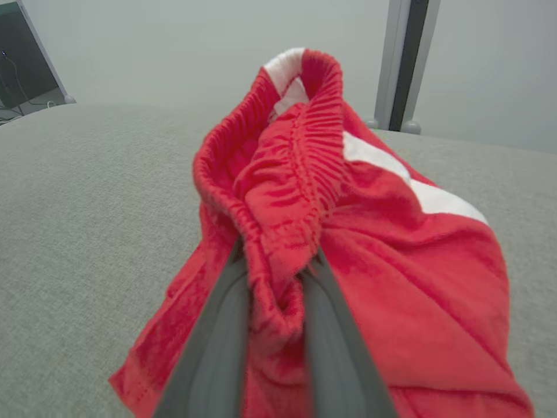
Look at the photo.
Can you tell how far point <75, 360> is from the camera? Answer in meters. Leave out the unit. 0.143
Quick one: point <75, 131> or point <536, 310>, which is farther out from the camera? point <75, 131>
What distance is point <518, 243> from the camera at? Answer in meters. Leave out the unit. 0.176
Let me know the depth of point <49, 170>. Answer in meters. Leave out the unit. 0.288
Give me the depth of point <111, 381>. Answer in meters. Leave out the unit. 0.132
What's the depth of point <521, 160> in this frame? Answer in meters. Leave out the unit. 0.260
